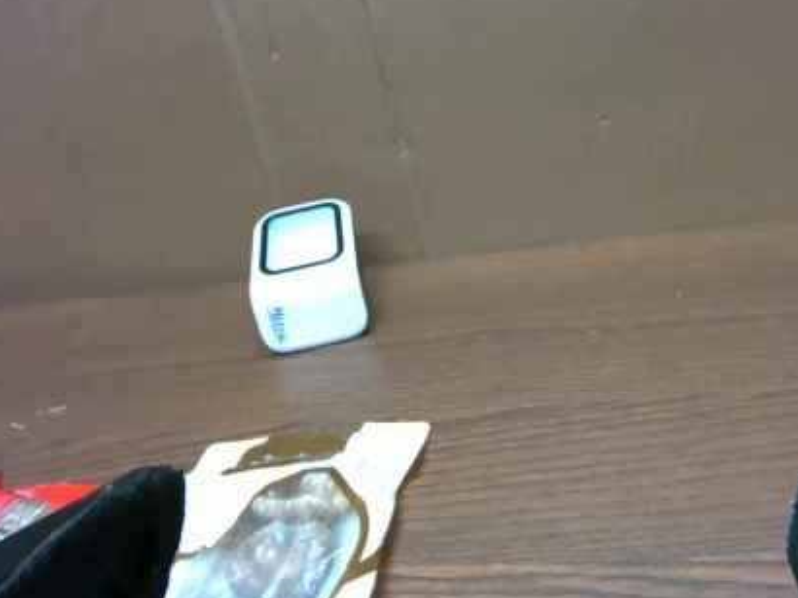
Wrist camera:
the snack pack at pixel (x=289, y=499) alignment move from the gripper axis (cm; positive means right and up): (-10.4, -17.9)
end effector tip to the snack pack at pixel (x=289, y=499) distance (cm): 27.6
